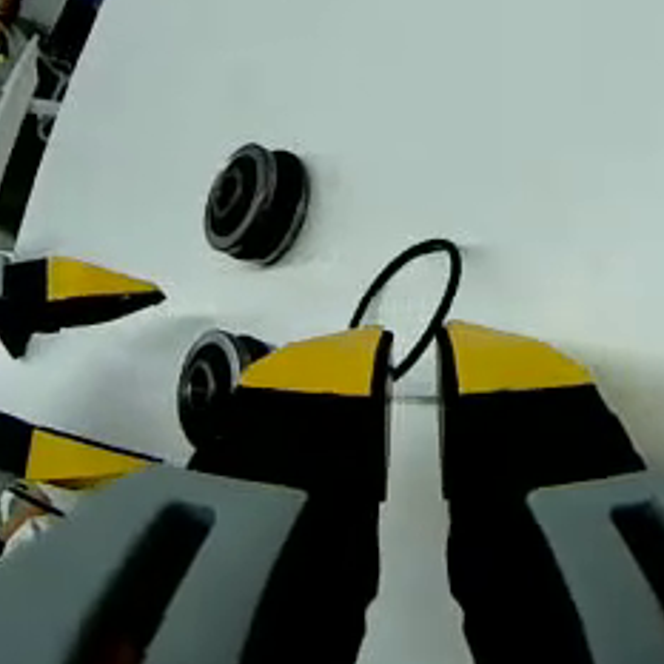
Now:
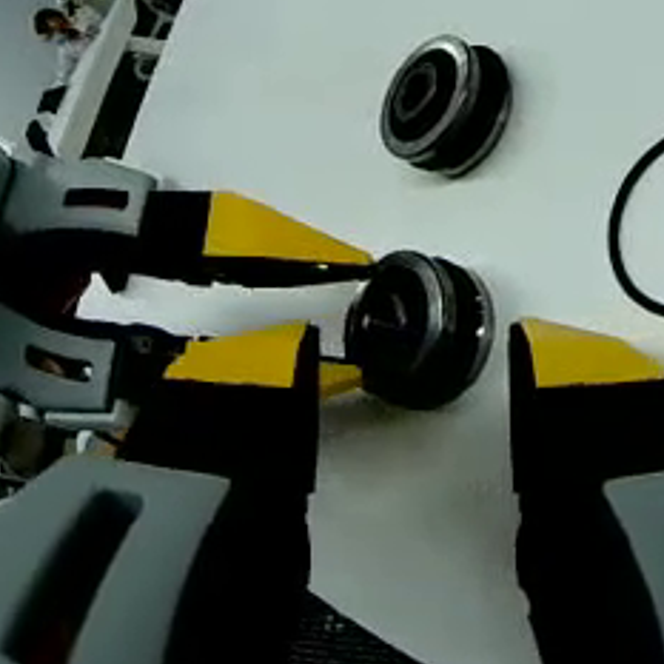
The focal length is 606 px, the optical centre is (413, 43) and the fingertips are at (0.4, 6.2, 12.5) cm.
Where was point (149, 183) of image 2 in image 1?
[5, 261]
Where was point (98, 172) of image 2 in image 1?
out of view
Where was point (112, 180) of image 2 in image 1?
out of view
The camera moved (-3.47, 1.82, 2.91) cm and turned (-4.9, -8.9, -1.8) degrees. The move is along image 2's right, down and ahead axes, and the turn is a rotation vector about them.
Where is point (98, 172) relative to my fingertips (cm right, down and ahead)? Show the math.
In image 1: out of view, so can't triangulate
Estimated depth ~ 17.0 cm
Right of the camera ~ -10.0 cm
Down from the camera ~ 4.1 cm
From the fingertips = (right, down, depth) - fingertips = (-10.0, 4.1, 17.0) - (0.4, 6.2, 12.5) = (-10.4, -2.1, 4.5) cm
Between the fingers? no
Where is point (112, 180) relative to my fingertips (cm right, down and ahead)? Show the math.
In image 1: out of view, so can't triangulate
Estimated depth ~ 16.7 cm
Right of the camera ~ -9.3 cm
Down from the camera ~ 4.2 cm
From the fingertips = (right, down, depth) - fingertips = (-9.3, 4.2, 16.7) - (0.4, 6.2, 12.5) = (-9.7, -2.0, 4.2) cm
Between the fingers? no
